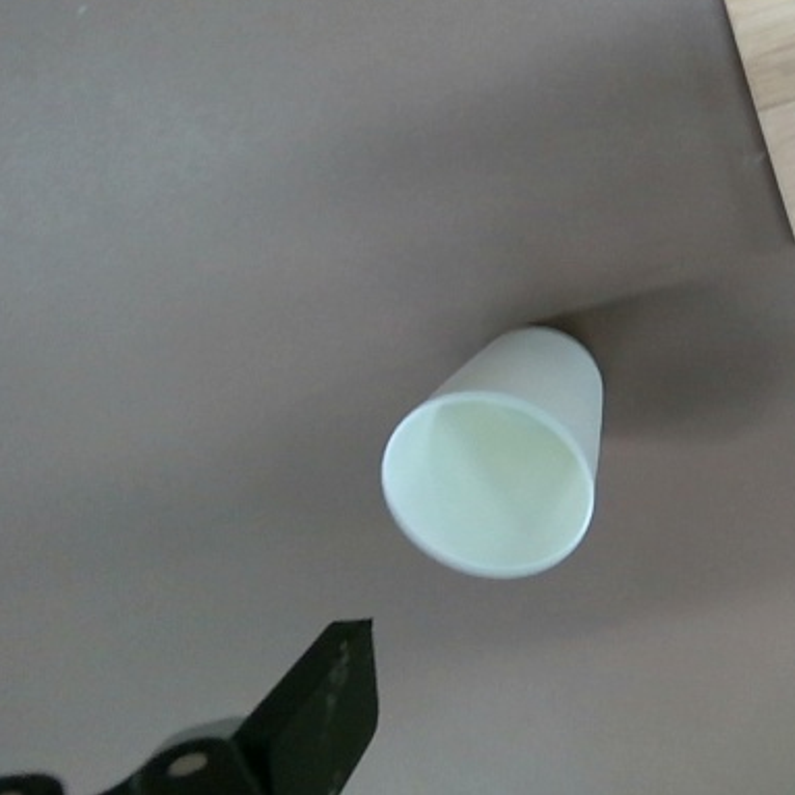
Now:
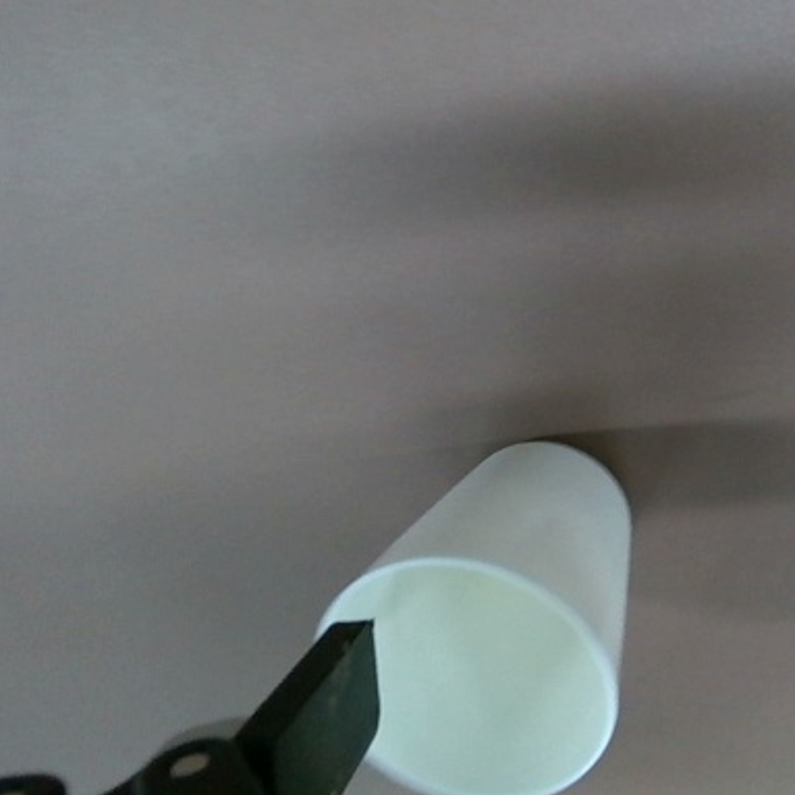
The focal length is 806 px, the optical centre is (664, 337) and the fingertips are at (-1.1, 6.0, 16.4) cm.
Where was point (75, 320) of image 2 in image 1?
[162, 298]
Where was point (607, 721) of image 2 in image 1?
[589, 499]
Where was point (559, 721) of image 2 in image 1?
[560, 515]
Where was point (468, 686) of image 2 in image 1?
[491, 504]
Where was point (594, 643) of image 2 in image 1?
[573, 442]
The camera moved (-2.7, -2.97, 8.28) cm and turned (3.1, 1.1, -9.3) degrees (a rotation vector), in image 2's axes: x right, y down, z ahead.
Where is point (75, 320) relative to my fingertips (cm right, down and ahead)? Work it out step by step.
Match in image 1: (162, 298)
Lens distortion: small
Corrected for the turn = (162, 298) rotated by (-3.1, -1.1, 9.3) degrees = (152, 259)
Disparity in x = 152 − 75 = 77 px
Pixels from centre = 152 − 664 = -512 px
Depth = (focal length × move right − pixels from centre × move ahead) ÷ disparity = (806 × (-2.7) − (-512) × 8.28) ÷ 77 = (-2176.2 − (-4239.36)) ÷ 77 = 2063.16 ÷ 77 = 26.8 cm
Right of the camera ≈ -19.8 cm
Down from the camera ≈ -0.6 cm
From the fingertips = (right, down, depth) − fingertips = (-19.8, -0.6, 26.8) − (-1.1, 6.0, 16.4) = (-18.7, -6.6, 10.4) cm
Would the fingertips close on that exact spot? no
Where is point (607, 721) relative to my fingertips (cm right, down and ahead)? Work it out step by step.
Match in image 1: (589, 499)
Lens distortion: small
Corrected for the turn = (589, 499) rotated by (-3.1, -1.1, 9.3) degrees = (543, 529)
Disparity in y = 529 − 721 = -192 px
Pixels from centre = 529 − 337 = 192 px
Depth = (focal length × move down − pixels from centre × move ahead) ÷ disparity = (806 × (-2.97) − 192 × 8.28) ÷ (-192) = (-2393.82 − 1589.76) ÷ (-192) = -3983.58 ÷ (-192) = 20.7 cm
Right of the camera = (x − centre x) × depth ÷ focal length = (607 − 664) × 20.7 ÷ 806 = -1.5 cm
Down from the camera = (y − centre y) × depth ÷ focal length = (721 − 337) × 20.7 ÷ 806 = 9.9 cm
From the fingertips = (right, down, depth) − fingertips = (-1.5, 9.9, 20.7) − (-1.1, 6.0, 16.4) = (-0.4, 3.9, 4.3) cm
Would the fingertips close on that exact spot? no
